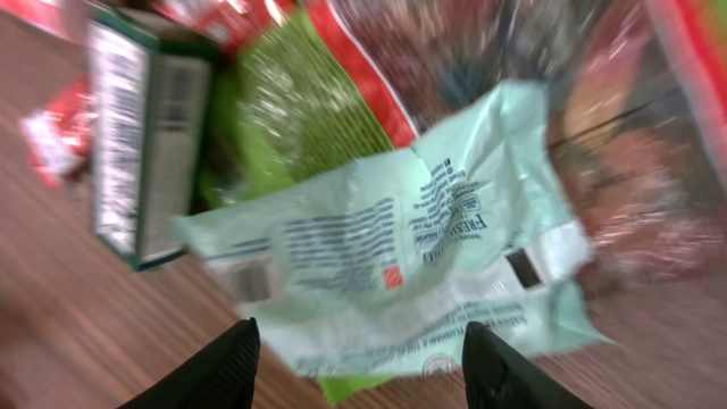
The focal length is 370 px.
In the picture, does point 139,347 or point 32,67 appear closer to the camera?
point 32,67

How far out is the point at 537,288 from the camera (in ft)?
0.332

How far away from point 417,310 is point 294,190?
5.5cm

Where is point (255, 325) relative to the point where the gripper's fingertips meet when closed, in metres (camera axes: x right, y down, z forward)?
(-0.027, -0.003, 0.000)

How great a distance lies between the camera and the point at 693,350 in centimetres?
12.0

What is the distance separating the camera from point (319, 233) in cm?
11.9

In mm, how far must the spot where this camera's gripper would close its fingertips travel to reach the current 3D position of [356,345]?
29

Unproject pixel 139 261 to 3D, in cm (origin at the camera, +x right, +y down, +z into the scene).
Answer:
(-8.9, 2.4, 14.7)

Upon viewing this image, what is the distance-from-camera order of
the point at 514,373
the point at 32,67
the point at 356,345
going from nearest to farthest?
the point at 514,373 → the point at 356,345 → the point at 32,67

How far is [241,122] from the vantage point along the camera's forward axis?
0.135 m

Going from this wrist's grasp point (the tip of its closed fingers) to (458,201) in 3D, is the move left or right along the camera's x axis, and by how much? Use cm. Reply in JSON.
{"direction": "right", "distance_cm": 2.7}

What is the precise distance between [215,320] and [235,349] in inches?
4.43

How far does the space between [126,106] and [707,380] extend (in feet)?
0.702

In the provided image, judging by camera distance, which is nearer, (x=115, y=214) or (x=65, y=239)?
(x=115, y=214)

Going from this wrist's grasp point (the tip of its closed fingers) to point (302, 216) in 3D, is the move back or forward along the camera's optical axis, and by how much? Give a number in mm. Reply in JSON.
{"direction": "forward", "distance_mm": 25}

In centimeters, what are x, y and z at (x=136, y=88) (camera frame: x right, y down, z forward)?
(-7.2, -3.7, 11.8)

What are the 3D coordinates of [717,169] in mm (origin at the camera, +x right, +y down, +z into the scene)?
(105, -10, 108)

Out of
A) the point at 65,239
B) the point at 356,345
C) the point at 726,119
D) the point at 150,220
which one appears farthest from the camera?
the point at 65,239

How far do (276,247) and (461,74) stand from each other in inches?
3.09

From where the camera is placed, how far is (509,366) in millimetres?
68

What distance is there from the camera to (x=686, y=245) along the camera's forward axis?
114 mm

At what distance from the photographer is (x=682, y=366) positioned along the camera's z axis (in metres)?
0.122

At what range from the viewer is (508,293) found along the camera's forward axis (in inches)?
4.10

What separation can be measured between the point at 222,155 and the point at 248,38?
4.4 centimetres

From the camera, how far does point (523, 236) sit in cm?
9.9

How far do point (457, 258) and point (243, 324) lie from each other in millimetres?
60

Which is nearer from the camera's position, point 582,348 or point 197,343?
point 582,348
